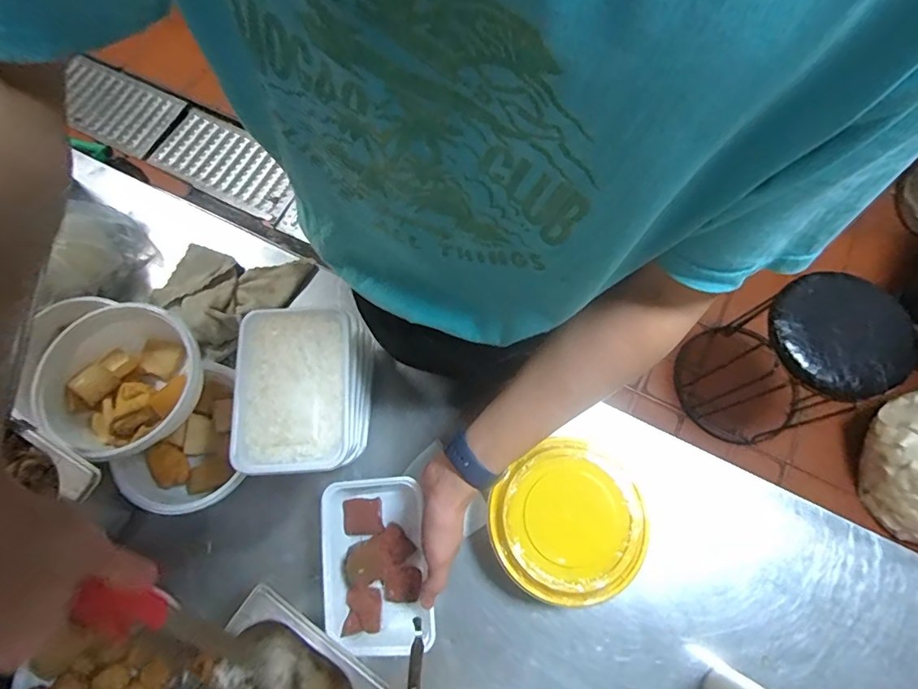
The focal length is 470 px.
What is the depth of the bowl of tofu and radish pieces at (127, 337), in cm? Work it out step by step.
Endpoints: (32, 383), (203, 381)
Actual size ≈ 19.1 cm
Size in pixels = √((203 − 32)² + (383 − 381)²) = 171 px
Depth = focal length × actual size ÷ size in pixels = 470 × 19.1 ÷ 171 = 52.5 cm
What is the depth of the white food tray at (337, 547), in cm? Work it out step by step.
Endpoints: (367, 479), (383, 657)
Actual size ≈ 18.5 cm
Size in pixels = √((383 − 367)² + (657 − 479)²) = 179 px
Depth = focal length × actual size ÷ size in pixels = 470 × 18.5 ÷ 179 = 48.6 cm
